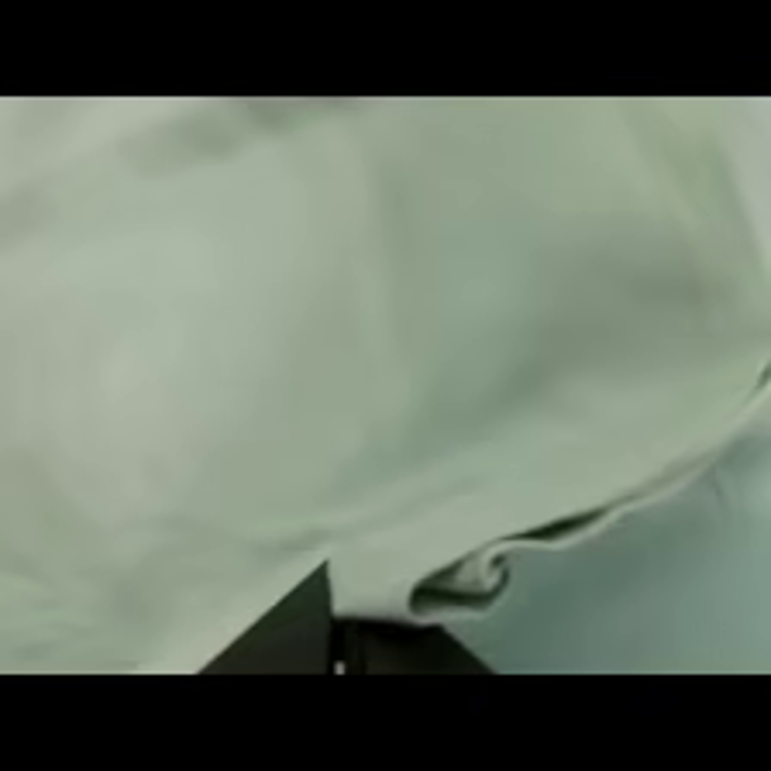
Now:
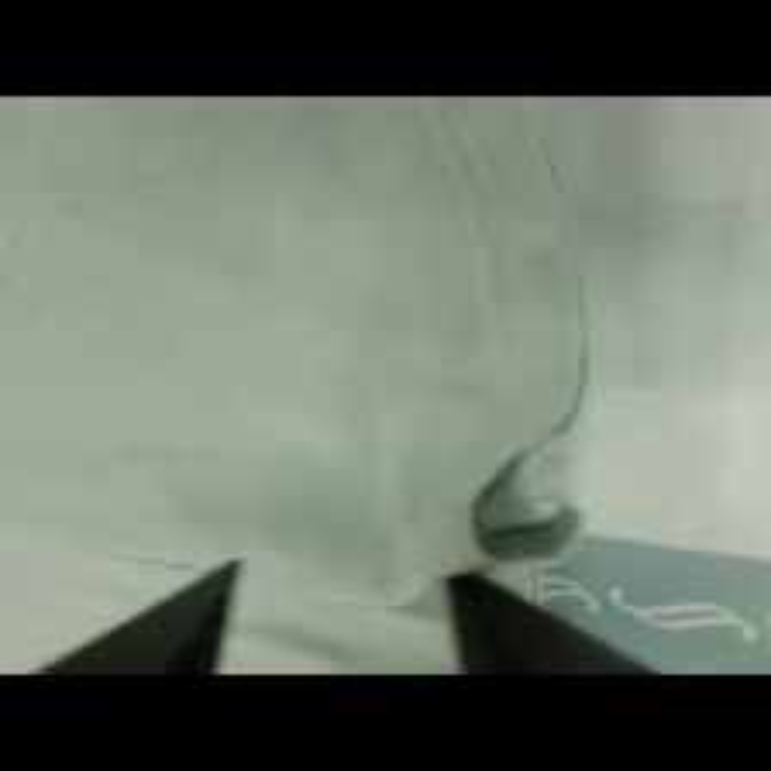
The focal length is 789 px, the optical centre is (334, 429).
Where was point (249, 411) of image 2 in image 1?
[457, 382]
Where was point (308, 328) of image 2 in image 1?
[501, 312]
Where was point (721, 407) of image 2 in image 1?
out of view
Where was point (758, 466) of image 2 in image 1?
out of view
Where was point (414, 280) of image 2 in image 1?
[574, 261]
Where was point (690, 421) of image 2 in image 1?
out of view
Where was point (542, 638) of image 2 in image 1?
on the gripper
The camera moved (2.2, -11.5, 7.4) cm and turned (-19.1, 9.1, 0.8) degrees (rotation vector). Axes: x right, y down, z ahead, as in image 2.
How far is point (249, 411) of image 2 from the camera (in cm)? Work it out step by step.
Match in image 1: (457, 382)
Lens distortion: small
Without the rotation = (457, 382) rotated by (19.1, -9.1, -0.8) degrees = (332, 103)
Parallax in y = 103 - 411 = -308 px
Pixels from centre = 103 - 429 = -326 px
Depth = (focal length × move down - pixels from centre × move ahead) / parallax = (789 × (-11.5) - (-326) × 7.4) / (-308) = (-9073.5 - (-2412.4)) / (-308) = -6661.1 / (-308) = 21.6 cm
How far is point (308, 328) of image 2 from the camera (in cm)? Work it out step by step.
Match in image 1: (501, 312)
Lens distortion: small
Without the rotation = (501, 312) rotated by (19.1, -9.1, -0.8) degrees = (380, 22)
Parallax in y = 22 - 328 = -306 px
Pixels from centre = 22 - 429 = -407 px
Depth = (focal length × move down - pixels from centre × move ahead) / parallax = (789 × (-11.5) - (-407) × 7.4) / (-306) = (-9073.5 - (-3011.8)) / (-306) = -6061.7 / (-306) = 19.8 cm
